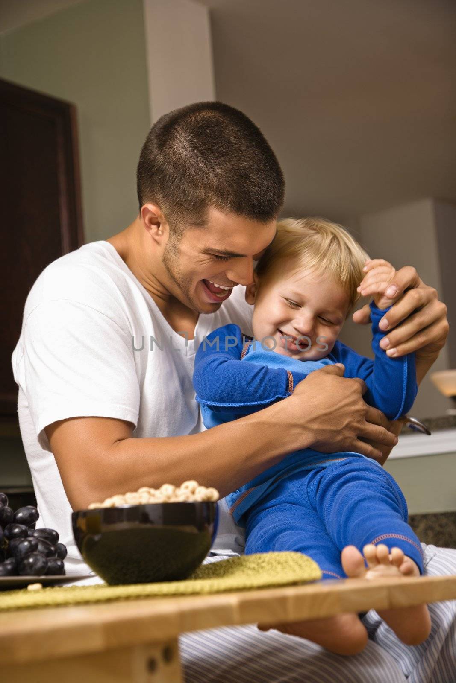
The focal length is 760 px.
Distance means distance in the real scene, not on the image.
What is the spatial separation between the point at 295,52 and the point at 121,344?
10.3 feet

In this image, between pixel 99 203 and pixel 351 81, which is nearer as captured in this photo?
pixel 99 203

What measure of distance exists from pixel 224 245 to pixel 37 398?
1.57ft

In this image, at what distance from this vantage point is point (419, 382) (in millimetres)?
1604

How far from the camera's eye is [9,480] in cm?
349

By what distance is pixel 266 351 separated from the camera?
161 cm

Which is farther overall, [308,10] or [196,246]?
[308,10]

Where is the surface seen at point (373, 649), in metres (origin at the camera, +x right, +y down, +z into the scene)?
(0.17, 0.36, 0.89)

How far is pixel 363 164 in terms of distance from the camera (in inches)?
232

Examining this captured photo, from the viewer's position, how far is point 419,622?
791 millimetres

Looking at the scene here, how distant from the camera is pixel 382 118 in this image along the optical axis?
509 cm

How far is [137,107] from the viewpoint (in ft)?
11.4

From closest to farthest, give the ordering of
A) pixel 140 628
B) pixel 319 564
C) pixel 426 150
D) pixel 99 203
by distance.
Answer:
pixel 140 628 → pixel 319 564 → pixel 99 203 → pixel 426 150

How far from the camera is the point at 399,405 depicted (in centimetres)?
152

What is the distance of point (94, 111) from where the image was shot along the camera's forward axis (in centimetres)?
356

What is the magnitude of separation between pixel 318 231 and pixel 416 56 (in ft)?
9.78

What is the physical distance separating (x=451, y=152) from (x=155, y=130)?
457 centimetres

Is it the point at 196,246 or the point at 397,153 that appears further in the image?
the point at 397,153

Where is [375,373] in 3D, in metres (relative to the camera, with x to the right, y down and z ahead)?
(0.30, 0.07, 1.53)

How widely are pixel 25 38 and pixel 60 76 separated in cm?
34

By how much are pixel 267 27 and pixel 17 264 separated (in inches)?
69.9

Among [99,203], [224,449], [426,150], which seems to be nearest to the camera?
[224,449]

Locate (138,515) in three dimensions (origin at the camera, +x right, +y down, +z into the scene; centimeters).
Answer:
(-8, 16, 68)
